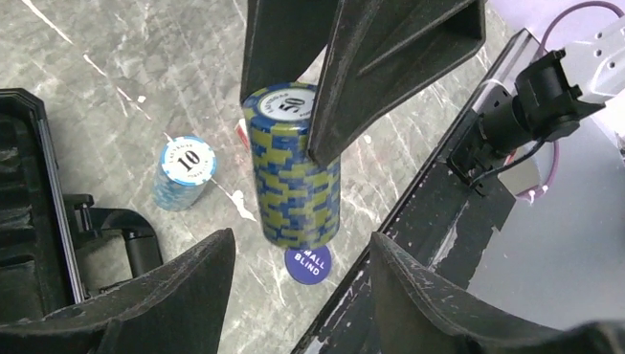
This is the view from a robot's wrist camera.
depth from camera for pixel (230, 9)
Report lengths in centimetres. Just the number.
46.7
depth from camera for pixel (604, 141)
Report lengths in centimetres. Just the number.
72.1
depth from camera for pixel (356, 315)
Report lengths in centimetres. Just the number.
39.5
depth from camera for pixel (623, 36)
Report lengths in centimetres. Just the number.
39.5
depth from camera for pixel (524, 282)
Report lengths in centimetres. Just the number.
50.7
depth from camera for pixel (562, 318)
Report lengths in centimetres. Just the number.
51.6
